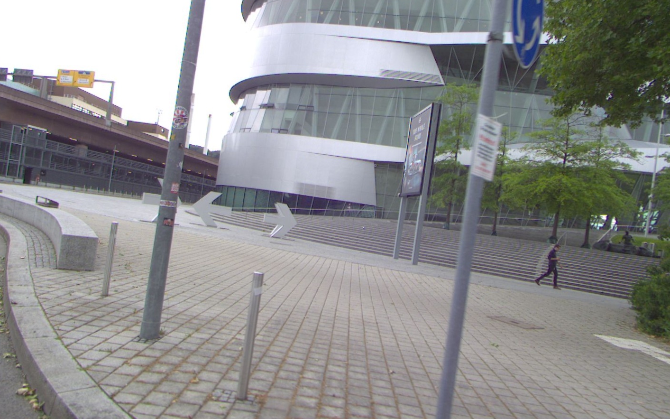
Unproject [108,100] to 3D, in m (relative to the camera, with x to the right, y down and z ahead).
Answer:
(-37.92, -17.51, 77.55)

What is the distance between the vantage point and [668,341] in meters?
8.92

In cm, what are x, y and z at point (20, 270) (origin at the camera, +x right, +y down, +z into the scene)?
(-455, 85, 662)

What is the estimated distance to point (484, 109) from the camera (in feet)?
8.04

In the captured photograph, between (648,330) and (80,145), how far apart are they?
85.4 metres

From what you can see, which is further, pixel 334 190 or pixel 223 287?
pixel 334 190

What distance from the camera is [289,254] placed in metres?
14.3

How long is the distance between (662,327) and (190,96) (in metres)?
9.84

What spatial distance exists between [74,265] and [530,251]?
27.0 m

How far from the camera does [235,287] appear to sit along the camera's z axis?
7.81 metres

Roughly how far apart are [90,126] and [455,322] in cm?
8216

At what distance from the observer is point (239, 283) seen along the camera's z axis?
8359 mm

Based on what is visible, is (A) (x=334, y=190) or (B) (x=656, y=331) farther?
(A) (x=334, y=190)

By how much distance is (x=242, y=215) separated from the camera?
44554mm

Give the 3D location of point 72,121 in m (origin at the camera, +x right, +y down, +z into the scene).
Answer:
(-41.65, -13.33, 73.19)

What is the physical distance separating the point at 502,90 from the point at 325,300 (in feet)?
19.8

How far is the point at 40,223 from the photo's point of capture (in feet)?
35.9

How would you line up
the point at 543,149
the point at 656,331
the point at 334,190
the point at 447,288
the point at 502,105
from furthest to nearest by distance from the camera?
1. the point at 334,190
2. the point at 543,149
3. the point at 447,288
4. the point at 656,331
5. the point at 502,105

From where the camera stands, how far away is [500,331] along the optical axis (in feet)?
24.9

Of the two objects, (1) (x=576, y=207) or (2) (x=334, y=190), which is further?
(2) (x=334, y=190)

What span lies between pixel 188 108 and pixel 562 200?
3206 cm

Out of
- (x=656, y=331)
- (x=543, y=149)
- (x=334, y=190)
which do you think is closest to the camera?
(x=656, y=331)

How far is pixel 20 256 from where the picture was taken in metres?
7.64
